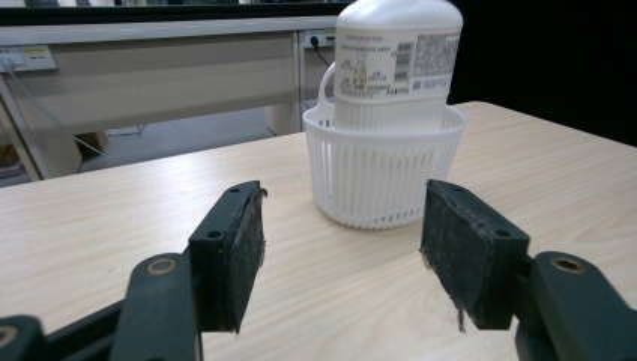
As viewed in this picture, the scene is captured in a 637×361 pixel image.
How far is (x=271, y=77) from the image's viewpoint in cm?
161.9

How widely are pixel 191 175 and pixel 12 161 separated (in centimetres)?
185.4

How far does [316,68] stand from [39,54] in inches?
44.53

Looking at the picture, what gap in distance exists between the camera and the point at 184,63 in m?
1.431

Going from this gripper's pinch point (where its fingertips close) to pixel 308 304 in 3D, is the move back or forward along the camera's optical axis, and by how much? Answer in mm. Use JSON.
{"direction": "forward", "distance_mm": 120}

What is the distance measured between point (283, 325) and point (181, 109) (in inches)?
58.81

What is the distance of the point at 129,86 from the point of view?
1382 mm

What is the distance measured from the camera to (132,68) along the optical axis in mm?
1358

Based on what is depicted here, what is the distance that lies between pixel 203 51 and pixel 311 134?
1.372 metres

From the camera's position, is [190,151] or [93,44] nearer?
[93,44]

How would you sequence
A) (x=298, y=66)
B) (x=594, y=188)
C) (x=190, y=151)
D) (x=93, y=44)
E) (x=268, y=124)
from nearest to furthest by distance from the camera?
(x=594, y=188)
(x=93, y=44)
(x=298, y=66)
(x=190, y=151)
(x=268, y=124)

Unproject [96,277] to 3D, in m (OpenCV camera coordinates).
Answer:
(-0.176, 0.076, 0.256)

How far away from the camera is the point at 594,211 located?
1.098 feet

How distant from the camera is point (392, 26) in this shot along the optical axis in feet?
0.721

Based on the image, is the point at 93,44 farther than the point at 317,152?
Yes

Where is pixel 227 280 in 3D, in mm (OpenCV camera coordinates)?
(-20, 22, 73)

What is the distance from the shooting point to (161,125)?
2344mm

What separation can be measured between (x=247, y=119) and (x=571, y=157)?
221.7 centimetres

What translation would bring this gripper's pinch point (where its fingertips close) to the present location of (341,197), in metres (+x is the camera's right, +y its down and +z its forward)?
(0.011, 0.007, 0.173)

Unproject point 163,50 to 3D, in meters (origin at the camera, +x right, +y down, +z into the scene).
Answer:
(-0.660, -0.554, 1.375)

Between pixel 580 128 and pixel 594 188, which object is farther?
pixel 580 128

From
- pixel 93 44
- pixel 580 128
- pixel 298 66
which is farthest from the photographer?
pixel 298 66

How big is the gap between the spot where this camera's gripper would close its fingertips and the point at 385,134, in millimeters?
149

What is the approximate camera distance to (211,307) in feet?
0.246

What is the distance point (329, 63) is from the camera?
169.2 cm

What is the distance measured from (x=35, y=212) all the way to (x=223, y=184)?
188 millimetres

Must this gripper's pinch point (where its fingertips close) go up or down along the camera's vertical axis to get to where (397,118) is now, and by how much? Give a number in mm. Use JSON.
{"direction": "up", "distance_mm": 57}
